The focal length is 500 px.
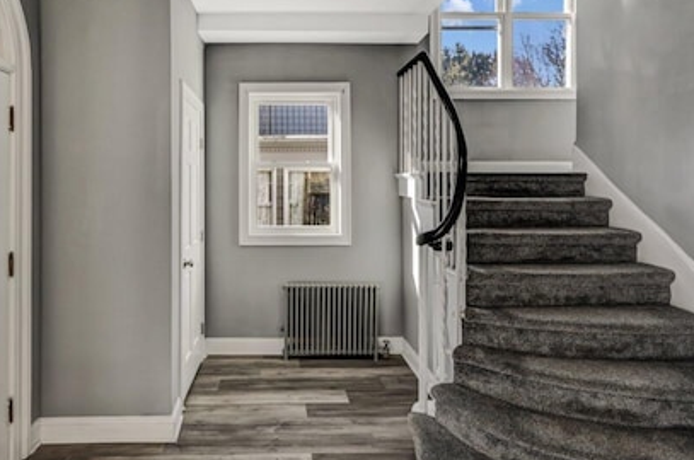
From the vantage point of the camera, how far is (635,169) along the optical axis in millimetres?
3186

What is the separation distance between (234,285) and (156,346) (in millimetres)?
1458

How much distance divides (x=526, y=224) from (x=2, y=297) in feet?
9.59

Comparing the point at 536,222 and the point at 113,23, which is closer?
the point at 113,23

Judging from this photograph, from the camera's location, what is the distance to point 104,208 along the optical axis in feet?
8.21

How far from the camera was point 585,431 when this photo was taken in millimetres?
2165

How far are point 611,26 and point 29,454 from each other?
412cm

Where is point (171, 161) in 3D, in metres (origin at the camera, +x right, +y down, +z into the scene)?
(-0.95, -0.37, 2.57)

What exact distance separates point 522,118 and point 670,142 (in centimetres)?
163

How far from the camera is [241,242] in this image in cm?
403

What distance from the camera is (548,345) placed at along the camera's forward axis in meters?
2.47

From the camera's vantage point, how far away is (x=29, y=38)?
225 centimetres

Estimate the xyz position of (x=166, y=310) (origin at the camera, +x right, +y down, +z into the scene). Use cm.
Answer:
(-97, 43, 262)

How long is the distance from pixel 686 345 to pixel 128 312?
2.63 meters

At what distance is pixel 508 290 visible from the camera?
8.71 ft

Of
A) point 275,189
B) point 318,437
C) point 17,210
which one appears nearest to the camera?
point 17,210

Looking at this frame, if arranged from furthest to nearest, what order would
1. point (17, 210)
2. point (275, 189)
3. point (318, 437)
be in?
point (275, 189), point (318, 437), point (17, 210)

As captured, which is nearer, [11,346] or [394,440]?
[11,346]

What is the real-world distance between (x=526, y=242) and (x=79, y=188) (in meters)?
2.45

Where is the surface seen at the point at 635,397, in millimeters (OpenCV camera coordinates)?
(1108, 646, 2223)

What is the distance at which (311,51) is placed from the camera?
13.0ft

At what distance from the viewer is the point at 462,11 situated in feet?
14.1

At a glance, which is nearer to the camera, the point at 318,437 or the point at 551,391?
the point at 551,391
